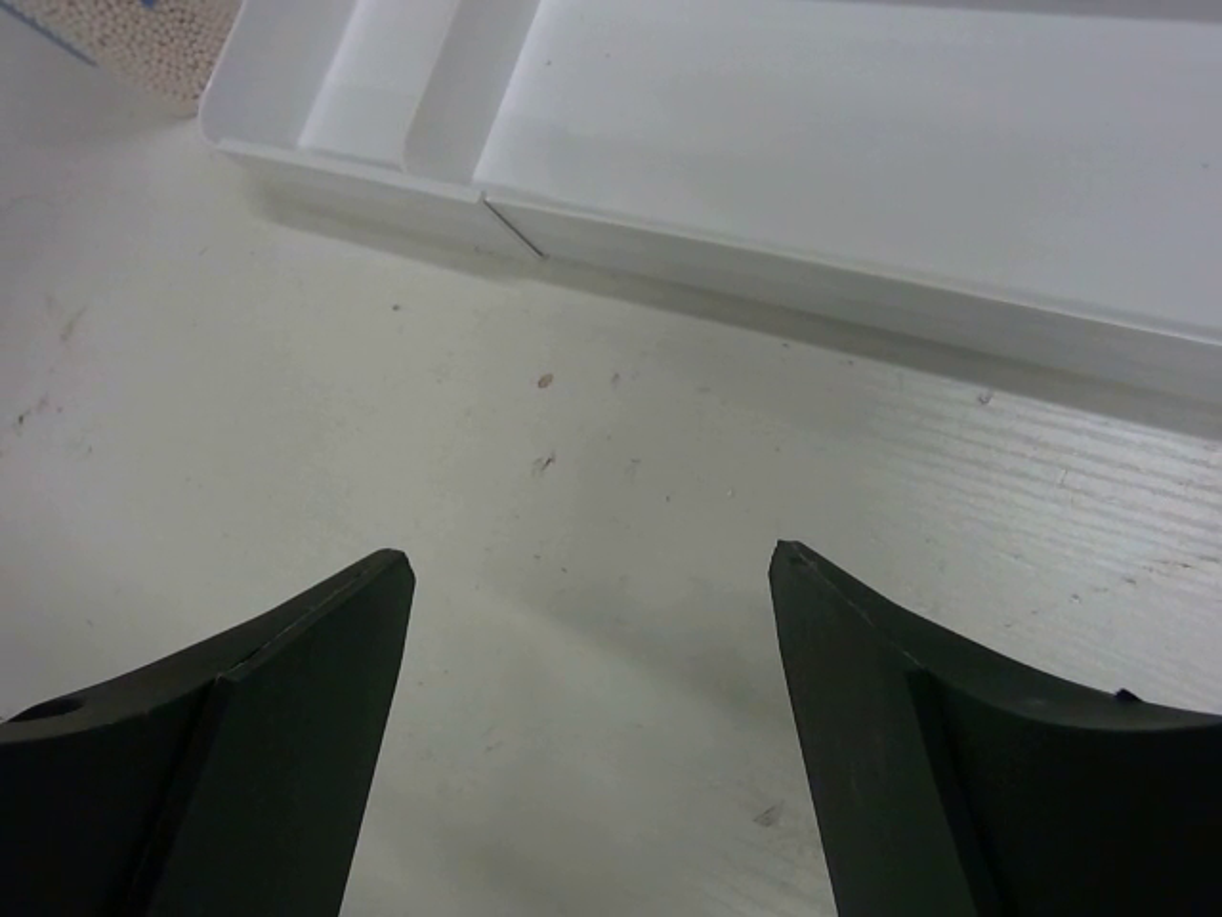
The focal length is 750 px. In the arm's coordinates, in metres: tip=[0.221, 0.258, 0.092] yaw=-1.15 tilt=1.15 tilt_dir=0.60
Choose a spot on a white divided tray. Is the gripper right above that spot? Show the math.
White divided tray: at (986, 176)
Where the gripper would land: (694, 588)
Error right in the image ≈ 0.089 m
Error up in the image ≈ 0.107 m
Image right, in the arm's axes = (cos(yaw), sin(yaw)) = (cos(-1.15), sin(-1.15)) = (0.408, -0.913)
Image up, in the arm's axes = (-sin(yaw), cos(yaw)) = (0.913, 0.408)
Move = error right × image right + error up × image up = 0.089 × (0.408, -0.913) + 0.107 × (0.913, 0.408) = (0.134, -0.038) m
New position = tip + move = (0.221, 0.258) + (0.134, -0.038) = (0.355, 0.220) m
Length of the move = √(0.134² + (-0.038)²) = 0.139 m
Lined up (within 0.02 m)? 0.139 ≥ 0.02, so no
